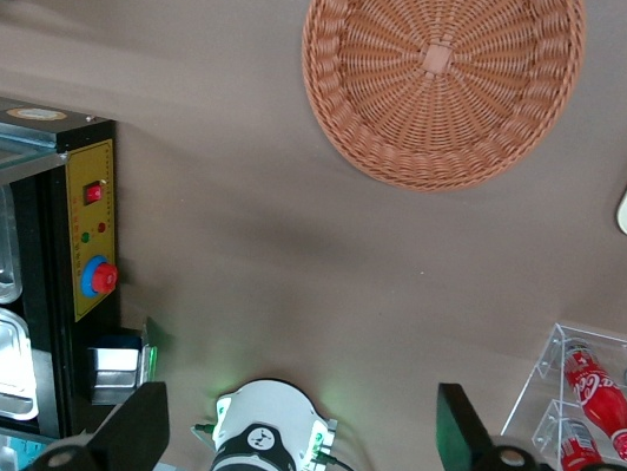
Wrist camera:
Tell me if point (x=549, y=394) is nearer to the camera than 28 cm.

no

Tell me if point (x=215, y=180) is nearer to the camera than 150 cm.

yes

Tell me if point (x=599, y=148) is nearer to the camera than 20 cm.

no

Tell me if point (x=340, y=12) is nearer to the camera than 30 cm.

no

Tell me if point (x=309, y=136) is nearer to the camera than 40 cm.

no

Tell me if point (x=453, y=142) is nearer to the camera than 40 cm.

no

